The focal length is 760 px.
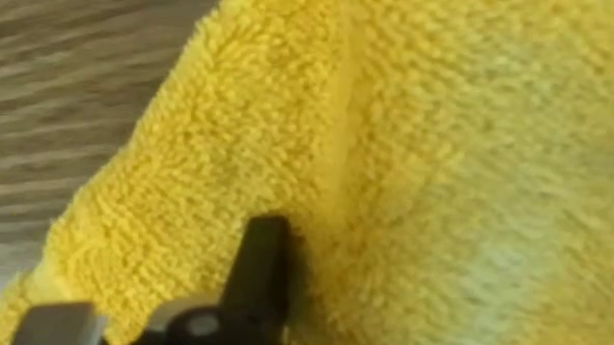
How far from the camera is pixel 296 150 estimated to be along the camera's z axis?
5.96 inches

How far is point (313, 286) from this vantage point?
5.92 inches

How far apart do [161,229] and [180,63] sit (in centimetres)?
3.5

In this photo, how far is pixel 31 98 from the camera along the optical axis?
0.644 feet

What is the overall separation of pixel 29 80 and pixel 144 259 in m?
0.062

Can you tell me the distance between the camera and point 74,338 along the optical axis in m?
0.109

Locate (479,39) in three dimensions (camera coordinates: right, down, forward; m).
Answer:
(0.030, -0.023, 0.131)

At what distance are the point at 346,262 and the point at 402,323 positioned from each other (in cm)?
1.6

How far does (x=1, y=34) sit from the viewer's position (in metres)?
0.199

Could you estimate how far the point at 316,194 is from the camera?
0.493ft

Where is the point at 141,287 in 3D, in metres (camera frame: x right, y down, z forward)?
(-0.035, 0.025, 0.166)

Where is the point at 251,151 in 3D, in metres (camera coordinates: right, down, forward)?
(-0.011, -0.004, 0.155)

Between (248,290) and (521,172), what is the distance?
0.172 feet

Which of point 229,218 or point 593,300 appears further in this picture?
point 229,218

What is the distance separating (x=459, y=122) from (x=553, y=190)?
0.021 metres

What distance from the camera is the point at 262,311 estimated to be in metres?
0.120

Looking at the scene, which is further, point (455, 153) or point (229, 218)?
point (229, 218)

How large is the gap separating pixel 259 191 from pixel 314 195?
0.012 metres

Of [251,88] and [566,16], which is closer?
[566,16]

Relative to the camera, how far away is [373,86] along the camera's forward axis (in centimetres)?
13.9

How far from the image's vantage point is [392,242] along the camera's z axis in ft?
0.468
